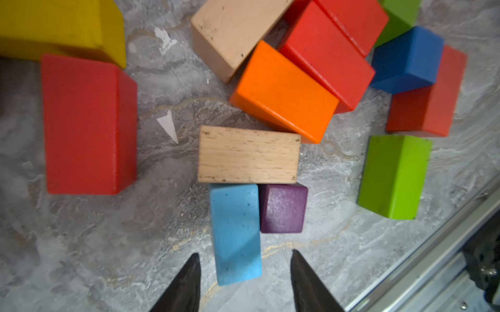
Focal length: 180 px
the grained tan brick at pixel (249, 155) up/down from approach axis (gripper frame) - 4.6 cm up.
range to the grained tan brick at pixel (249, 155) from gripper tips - 5.3 cm.
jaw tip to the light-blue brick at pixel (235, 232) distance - 1.4 cm.
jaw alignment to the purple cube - 2.2 cm right / 1.5 cm up.
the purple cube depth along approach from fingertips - 2.1 cm.
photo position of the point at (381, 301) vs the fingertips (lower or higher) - Lower.
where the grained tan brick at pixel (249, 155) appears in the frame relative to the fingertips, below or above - Above.
